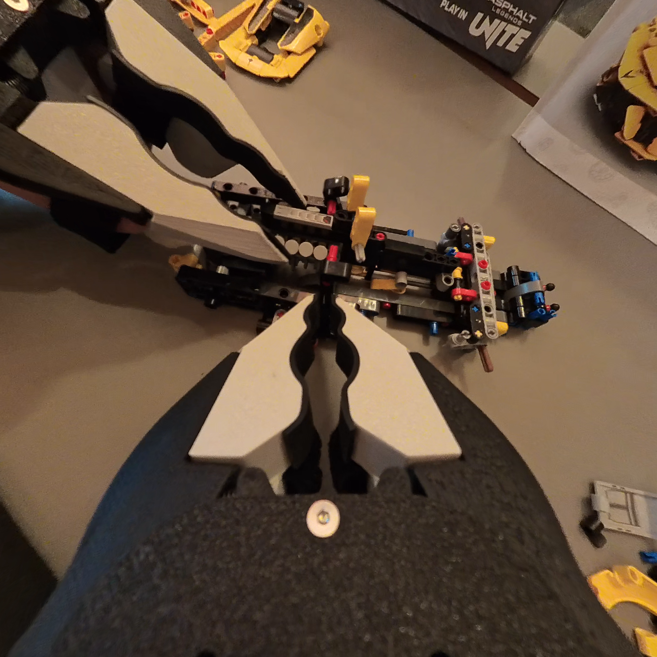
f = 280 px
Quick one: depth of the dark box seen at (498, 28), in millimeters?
It's about 271 mm away.

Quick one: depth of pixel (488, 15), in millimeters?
It's about 268 mm away.

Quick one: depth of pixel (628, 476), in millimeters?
It's about 172 mm away.

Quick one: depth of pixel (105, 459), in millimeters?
It's about 140 mm away.

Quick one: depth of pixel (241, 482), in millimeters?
It's about 58 mm away.

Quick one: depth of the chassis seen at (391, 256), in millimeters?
It's about 160 mm away.

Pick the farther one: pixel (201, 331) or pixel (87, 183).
Pixel (201, 331) is farther.

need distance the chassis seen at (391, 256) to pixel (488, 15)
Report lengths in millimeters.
My estimate is 308 mm.

